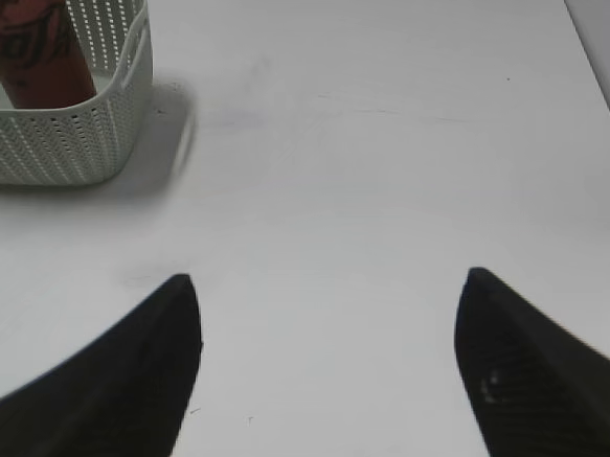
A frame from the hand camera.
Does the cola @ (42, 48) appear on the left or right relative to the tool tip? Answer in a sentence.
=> The lateral correction needed for the cola @ (42, 48) is to the left.
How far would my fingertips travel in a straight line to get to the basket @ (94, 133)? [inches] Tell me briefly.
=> The basket @ (94, 133) sits 10.6 inches from the gripper's fingertips.
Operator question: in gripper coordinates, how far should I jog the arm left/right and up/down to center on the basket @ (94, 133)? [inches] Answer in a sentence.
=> It's 5.8 inches to the left and 0.8 inches down in the gripper's frame.
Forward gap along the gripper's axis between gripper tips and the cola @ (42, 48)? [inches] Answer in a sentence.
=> The cola @ (42, 48) lies ahead of the gripper tips, along the gripper axis, by 9.3 inches.
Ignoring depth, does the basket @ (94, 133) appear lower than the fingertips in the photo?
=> No.
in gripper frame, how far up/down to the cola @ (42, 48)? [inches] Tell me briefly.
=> Move the gripper 1.2 inches up.
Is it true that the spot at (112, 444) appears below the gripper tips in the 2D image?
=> Yes.
